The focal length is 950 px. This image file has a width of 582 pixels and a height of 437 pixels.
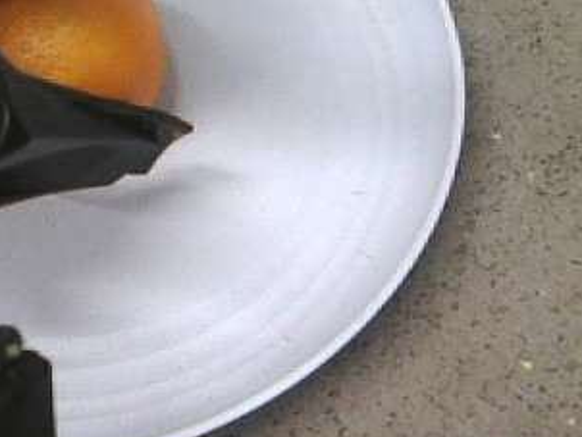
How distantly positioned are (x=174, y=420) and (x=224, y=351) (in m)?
0.028

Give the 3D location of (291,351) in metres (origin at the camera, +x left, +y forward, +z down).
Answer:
(0.000, 0.251, 0.034)

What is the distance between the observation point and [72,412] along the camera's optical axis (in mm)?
253

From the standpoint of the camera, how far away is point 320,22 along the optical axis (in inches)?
12.44

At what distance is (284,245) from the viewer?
28.2 centimetres

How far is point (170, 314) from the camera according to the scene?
0.897 ft

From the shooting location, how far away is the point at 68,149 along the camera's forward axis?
0.216 metres

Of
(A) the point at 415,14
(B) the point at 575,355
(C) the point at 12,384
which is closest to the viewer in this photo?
(C) the point at 12,384

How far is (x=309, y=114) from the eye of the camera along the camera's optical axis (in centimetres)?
30.4

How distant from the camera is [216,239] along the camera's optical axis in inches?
11.21

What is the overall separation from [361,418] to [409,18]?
123mm

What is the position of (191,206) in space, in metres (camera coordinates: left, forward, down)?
(0.030, 0.289, -0.004)

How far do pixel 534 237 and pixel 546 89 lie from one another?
5.5 centimetres

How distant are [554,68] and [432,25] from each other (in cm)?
5.5

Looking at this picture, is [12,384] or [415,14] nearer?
[12,384]

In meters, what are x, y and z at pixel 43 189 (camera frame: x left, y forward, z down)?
(0.060, 0.233, -0.007)

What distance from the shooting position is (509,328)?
0.276 meters

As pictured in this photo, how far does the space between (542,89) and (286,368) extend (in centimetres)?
13.6

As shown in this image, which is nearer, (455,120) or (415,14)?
(455,120)

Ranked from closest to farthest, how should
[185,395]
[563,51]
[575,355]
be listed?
[185,395], [575,355], [563,51]

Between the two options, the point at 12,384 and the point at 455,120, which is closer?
the point at 12,384

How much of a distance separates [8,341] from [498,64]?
239 mm

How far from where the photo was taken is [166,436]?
0.750 ft
